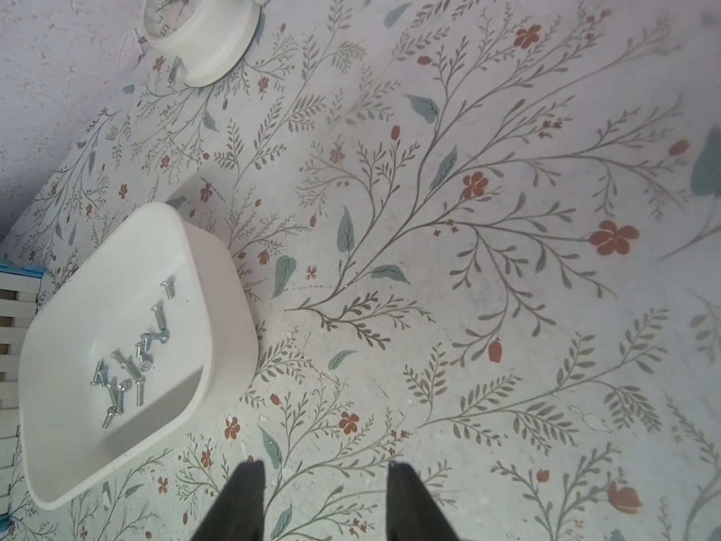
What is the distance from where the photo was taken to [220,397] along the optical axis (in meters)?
0.242

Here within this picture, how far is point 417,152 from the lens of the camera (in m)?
0.259

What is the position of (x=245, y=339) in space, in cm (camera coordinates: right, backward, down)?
(-8.5, -26.3, 4.7)

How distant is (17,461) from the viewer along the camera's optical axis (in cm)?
41.6

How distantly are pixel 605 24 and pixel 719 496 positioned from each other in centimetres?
22.4

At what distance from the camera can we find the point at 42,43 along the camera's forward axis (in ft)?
1.334

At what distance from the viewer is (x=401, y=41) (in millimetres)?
279

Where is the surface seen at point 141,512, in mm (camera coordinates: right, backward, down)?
(-200, -314, 205)

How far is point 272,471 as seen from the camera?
0.868ft

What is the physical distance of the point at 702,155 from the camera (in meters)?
0.197

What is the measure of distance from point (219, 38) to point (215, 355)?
0.274 m

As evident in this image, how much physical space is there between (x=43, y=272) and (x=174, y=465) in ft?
1.122

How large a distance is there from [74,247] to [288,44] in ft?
1.159

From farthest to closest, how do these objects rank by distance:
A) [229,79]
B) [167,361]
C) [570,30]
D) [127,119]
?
[127,119], [229,79], [167,361], [570,30]

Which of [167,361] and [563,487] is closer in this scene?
[563,487]

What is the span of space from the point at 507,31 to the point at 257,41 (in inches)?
8.91

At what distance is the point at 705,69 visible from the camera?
7.94 inches

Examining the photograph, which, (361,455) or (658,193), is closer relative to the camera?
(658,193)

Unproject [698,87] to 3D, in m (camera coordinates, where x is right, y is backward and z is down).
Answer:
(0.165, -0.202, -0.084)

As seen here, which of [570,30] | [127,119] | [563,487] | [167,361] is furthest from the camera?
[127,119]

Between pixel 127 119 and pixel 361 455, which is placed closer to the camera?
pixel 361 455

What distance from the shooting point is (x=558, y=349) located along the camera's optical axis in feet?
0.677

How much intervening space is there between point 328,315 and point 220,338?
7.6 centimetres
